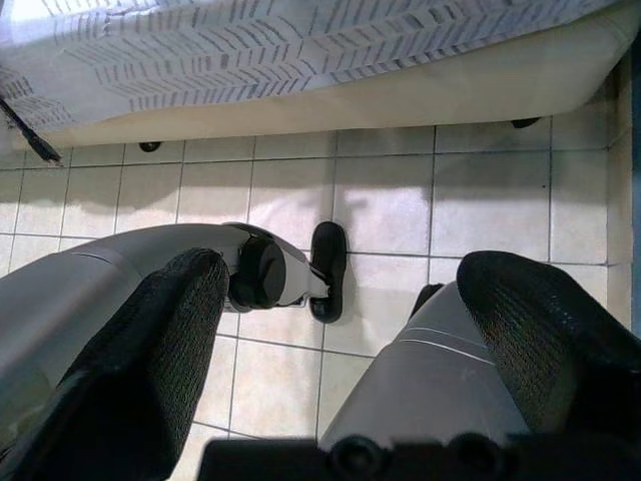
> how far away is the spot at x=35, y=192 from the camera in this shot
[metres]
1.089m or so.
> Give me the depth of the spot at x=509, y=139. [metres]
Roughly 0.640m from the viewpoint.
> how far is it the spot at x=509, y=139 to the spot at x=521, y=16
[metres]
Roughly 0.308m in a straight line.
> For the spot at x=289, y=289 and the spot at x=35, y=207, which is farther from the camera?
That's the spot at x=35, y=207.
